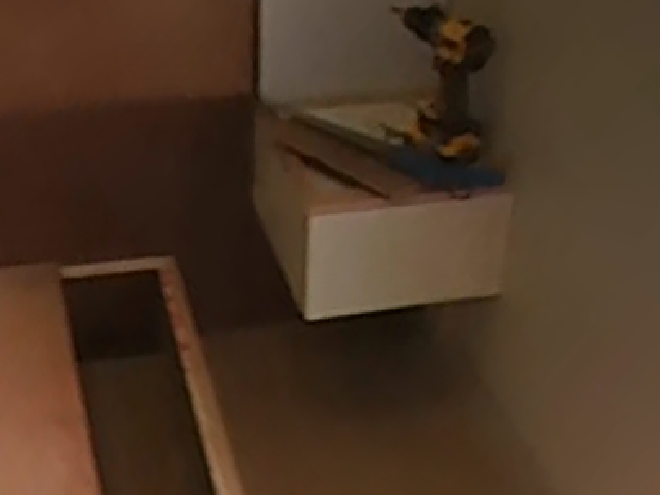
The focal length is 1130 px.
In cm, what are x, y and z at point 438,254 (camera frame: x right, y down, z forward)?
(16.7, 1.0, 173.5)

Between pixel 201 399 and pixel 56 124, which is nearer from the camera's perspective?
pixel 201 399

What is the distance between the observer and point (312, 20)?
183.5 cm

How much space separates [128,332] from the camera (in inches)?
76.39

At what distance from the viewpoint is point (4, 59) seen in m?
1.845

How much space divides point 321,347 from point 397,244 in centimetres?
32.6

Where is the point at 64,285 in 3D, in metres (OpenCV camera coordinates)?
(-0.449, 0.064, 1.935)

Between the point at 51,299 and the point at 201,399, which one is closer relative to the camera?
the point at 201,399

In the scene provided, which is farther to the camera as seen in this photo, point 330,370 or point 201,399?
point 330,370

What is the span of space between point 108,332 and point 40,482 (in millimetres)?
409

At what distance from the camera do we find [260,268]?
1.930 metres

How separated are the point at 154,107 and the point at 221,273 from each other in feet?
1.006

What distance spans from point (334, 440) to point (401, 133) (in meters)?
0.550

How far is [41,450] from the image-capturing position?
5.286ft

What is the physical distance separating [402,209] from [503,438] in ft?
1.362

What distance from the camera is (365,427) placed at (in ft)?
6.395

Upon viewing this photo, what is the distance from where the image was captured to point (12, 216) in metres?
1.954

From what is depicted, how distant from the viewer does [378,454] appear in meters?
1.947

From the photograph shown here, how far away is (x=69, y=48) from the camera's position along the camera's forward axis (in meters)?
1.843

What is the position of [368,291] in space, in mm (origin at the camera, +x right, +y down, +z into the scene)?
(59, 67, 1732)

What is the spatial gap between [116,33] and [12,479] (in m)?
0.719
